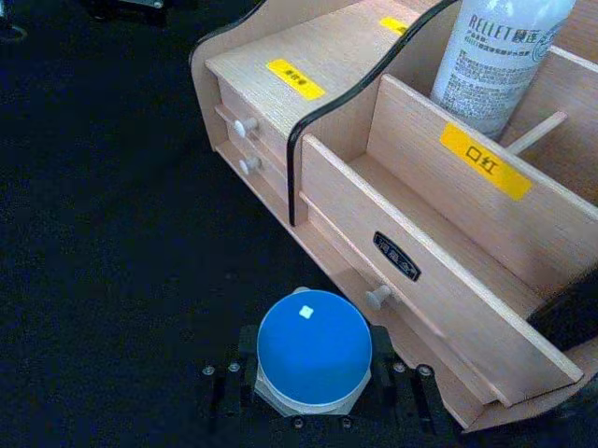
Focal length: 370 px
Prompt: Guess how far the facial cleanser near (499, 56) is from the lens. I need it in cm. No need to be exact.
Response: 16

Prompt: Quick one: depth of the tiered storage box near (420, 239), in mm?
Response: 162

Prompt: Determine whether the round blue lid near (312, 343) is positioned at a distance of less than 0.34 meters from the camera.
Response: yes

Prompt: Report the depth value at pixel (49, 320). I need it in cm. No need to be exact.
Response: 23

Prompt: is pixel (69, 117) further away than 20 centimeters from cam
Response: yes

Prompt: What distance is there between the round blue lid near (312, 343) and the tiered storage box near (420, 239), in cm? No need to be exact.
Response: 7

